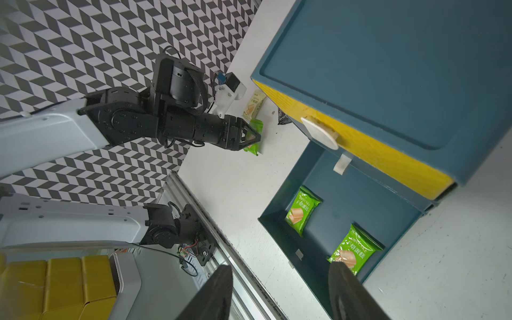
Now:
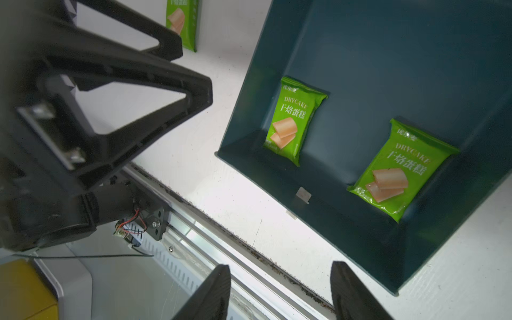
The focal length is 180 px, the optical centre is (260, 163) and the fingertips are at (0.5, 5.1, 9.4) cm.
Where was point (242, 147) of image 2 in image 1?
[272, 218]
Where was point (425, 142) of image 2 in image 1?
[364, 239]
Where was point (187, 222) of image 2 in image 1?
[224, 256]
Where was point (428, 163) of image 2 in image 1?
[366, 252]
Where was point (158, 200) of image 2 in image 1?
[212, 237]
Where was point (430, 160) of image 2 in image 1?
[366, 250]
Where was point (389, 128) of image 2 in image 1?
[349, 227]
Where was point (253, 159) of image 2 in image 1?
[277, 226]
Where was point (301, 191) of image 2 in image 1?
[298, 251]
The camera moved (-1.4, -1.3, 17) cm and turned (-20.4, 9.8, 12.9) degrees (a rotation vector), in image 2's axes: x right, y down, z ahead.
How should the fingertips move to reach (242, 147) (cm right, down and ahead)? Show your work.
Match in image 1: (272, 218)
Lens distortion: small
Without the rotation = (272, 218) rotated by (20.4, -9.8, -12.9) degrees = (246, 152)
Disparity in y = 152 − 147 = 5 px, too small to triangulate
Depth ≈ 20.3 cm
Right of the camera = (x − centre x) × depth ÷ focal length = (242 − 260) × 20.3 ÷ 180 = -2.0 cm
Down from the camera = (y − centre y) × depth ÷ focal length = (147 − 163) × 20.3 ÷ 180 = -1.8 cm
From the fingertips = (right, down, depth) − fingertips = (-2.0, -1.8, 20.3) − (0.5, 5.1, 9.4) = (-2.5, -6.9, 10.9) cm
Between the fingers? no
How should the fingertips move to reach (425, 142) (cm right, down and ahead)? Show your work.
Match in image 1: (364, 239)
Lens distortion: small
Without the rotation = (364, 239) rotated by (20.4, -9.8, -12.9) degrees = (327, 150)
Disparity in x = 327 − 425 = -98 px
Pixels from centre = 327 − 260 = 67 px
Depth = (focal length × move right − pixels from centre × move ahead) ÷ disparity = (180 × (-1.4) − 67 × 17) ÷ (-98) = (-252 − 1139) ÷ (-98) = -1391 ÷ (-98) = 14.2 cm
Right of the camera = (x − centre x) × depth ÷ focal length = (425 − 260) × 14.2 ÷ 180 = 13.0 cm
Down from the camera = (y − centre y) × depth ÷ focal length = (142 − 163) × 14.2 ÷ 180 = -1.7 cm
From the fingertips = (right, down, depth) − fingertips = (13.0, -1.7, 14.2) − (0.5, 5.1, 9.4) = (12.5, -6.8, 4.8) cm
Between the fingers? no
